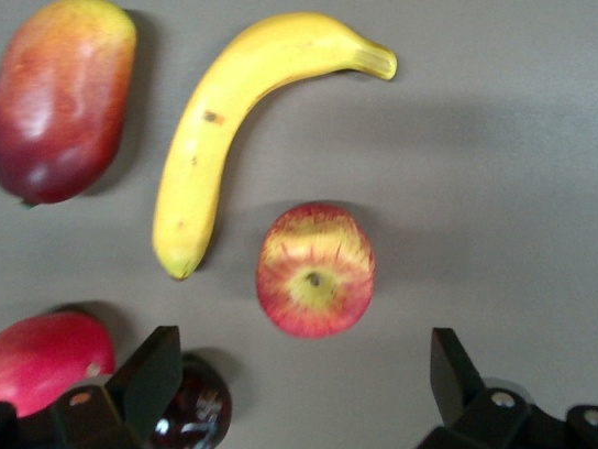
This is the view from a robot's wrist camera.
Q: How far in the gripper's pointing direction does the red-yellow mango-like fruit at (59, 98) lie beyond the fingertips?
A: approximately 64 millimeters
Q: How far in the gripper's pointing direction does the apple at (316, 271) lie beyond the fingertips?
A: approximately 66 millimeters
Q: How far in the gripper's pointing direction does the small dark round fruit at (197, 412) lie beyond the fingertips?
A: approximately 83 millimeters
Q: How far in the gripper's pointing direction does the curved yellow banana at (236, 119) lie beyond the fingertips?
A: approximately 86 millimeters
Q: How far in the gripper's pointing direction does the smooth red fruit at (32, 362) lie beyond the fingertips?
A: approximately 65 millimeters
Q: Horizontal alignment with the smooth red fruit at (32, 362) requires moving which way, left or right?
A: left
Q: Sideways move to line up with the curved yellow banana at (236, 119), please.
A: left: 44 millimeters
Q: Tell me whether the hand should shift up or down, as the wrist camera sees it, to point at the red-yellow mango-like fruit at (59, 98).
A: up
